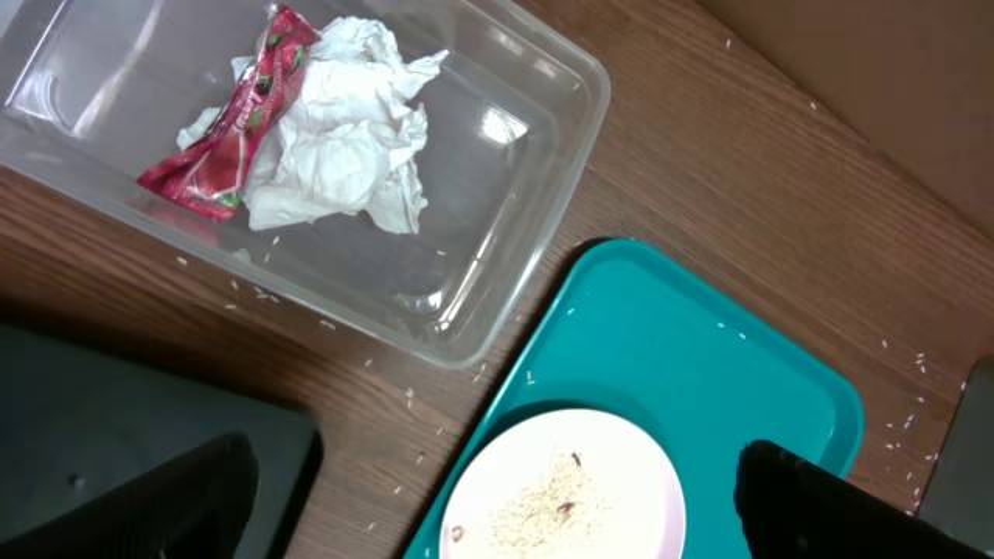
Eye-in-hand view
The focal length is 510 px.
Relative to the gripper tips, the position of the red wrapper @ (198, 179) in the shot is higher.
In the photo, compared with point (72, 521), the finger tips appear higher.
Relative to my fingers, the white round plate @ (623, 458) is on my right.
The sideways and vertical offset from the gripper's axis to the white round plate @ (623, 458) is 10 centimeters right and 22 centimeters down.
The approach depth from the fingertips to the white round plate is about 21 centimeters.
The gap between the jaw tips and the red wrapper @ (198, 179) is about 28 centimeters.
